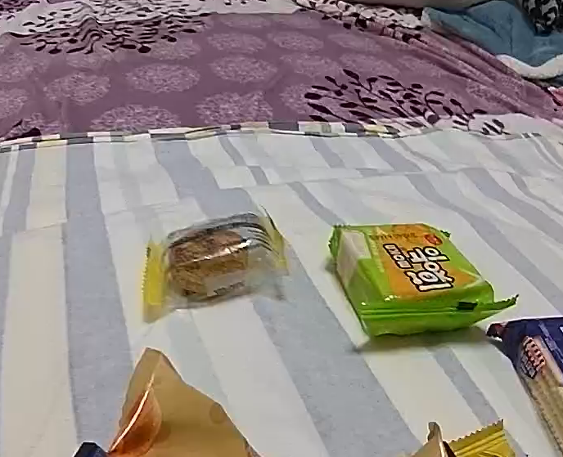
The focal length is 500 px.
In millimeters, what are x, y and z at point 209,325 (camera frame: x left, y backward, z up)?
(32, -215, -42)

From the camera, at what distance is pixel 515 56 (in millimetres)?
1030

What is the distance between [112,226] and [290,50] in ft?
1.96

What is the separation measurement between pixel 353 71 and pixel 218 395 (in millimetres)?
666

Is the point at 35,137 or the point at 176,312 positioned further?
the point at 35,137

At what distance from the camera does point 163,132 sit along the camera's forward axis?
1.662 feet

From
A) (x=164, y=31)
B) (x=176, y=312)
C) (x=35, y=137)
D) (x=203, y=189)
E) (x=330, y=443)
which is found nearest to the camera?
(x=330, y=443)

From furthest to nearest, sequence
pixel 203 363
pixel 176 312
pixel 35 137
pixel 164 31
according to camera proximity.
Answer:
pixel 164 31 → pixel 35 137 → pixel 176 312 → pixel 203 363

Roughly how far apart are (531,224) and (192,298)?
0.832 ft

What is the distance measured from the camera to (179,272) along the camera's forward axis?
22.7 cm

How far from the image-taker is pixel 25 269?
0.25 meters

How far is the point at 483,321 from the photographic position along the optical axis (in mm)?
234

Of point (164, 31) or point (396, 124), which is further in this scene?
point (164, 31)

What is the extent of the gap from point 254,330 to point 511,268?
0.17 meters

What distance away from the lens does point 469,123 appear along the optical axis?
26.80 inches

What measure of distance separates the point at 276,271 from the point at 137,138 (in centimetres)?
30.8

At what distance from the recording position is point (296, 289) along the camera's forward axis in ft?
0.79

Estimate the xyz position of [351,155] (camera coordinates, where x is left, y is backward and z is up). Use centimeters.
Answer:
(-7.2, -51.5, 7.6)

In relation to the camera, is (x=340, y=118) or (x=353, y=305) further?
(x=340, y=118)

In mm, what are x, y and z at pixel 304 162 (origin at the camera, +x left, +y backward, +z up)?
(-22, -489, 65)

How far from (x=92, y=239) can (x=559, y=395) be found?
251 mm

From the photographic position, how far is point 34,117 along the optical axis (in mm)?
520

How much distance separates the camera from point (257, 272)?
23.5cm
